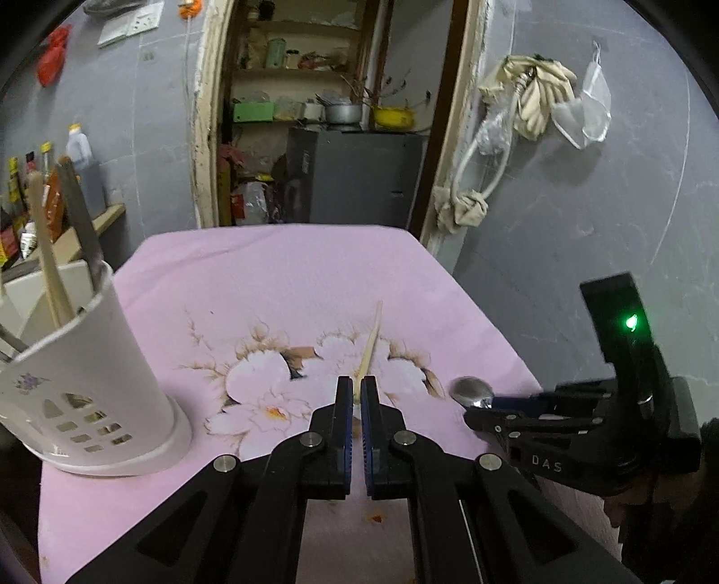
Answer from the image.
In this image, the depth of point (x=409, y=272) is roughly 366 mm.
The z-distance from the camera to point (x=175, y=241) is 345 mm.
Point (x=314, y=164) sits 946 mm from the camera.
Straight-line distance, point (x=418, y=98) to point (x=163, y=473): 1517 mm.
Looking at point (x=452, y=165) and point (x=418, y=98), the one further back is point (x=418, y=98).
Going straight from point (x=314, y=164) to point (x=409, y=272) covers 808 mm.
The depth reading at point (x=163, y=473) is 130 mm.
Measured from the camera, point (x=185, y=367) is 197 mm away.
